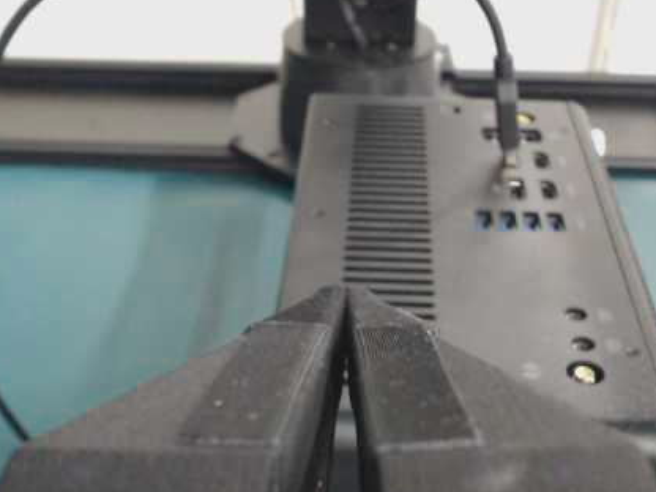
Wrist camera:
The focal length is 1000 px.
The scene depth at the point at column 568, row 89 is 86.0 cm.
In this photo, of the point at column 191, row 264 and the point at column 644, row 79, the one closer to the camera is the point at column 191, row 264.
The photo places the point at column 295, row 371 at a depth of 8.8 cm.
